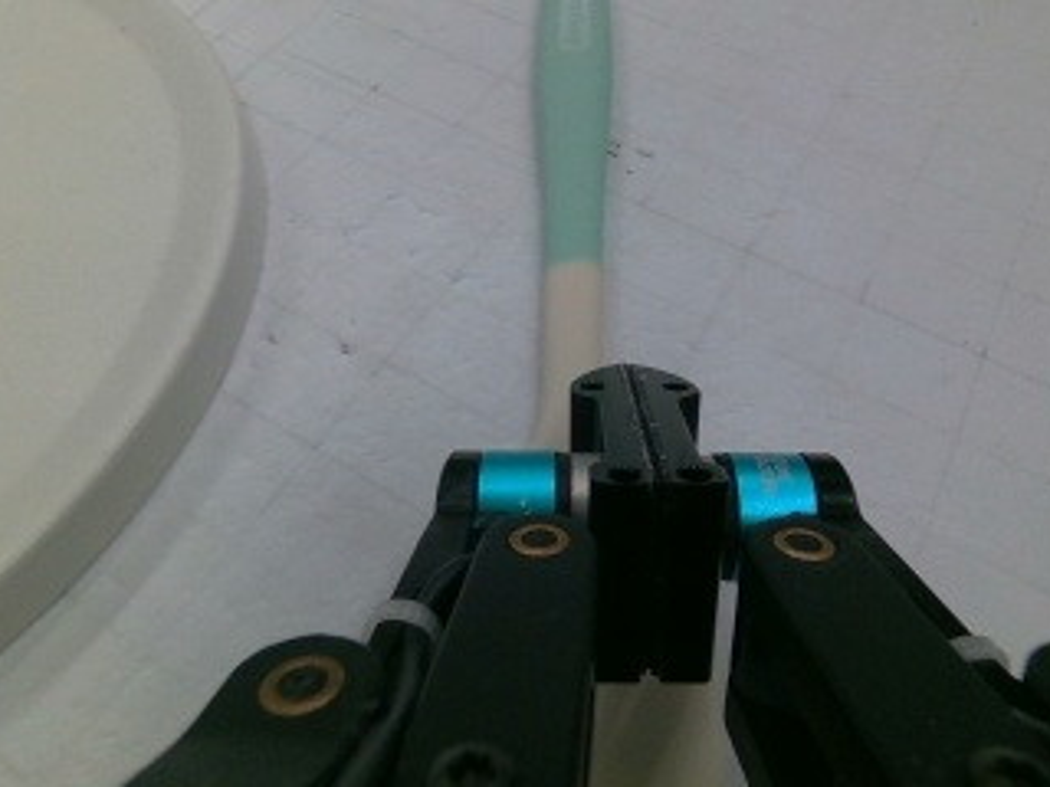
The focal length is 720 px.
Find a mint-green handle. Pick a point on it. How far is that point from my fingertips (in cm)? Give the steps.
Where the fingertips would meet: at (618, 440), depth ≈ 11.4 cm
Mint-green handle: at (585, 165), depth ≈ 15.3 cm
Ahead = object depth - fingertip depth = 15.3 - 11.4 = 3.9 cm
Right of the fingertips ≈ -0.4 cm
Down from the fingertips ≈ -5.6 cm
Total distance = √(ahead² + right² + down²) = √(3.9² + (-0.4)² + (-5.6)²) = 6.8 cm
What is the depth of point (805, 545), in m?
0.071
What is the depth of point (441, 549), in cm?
7.8
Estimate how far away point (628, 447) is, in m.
0.083
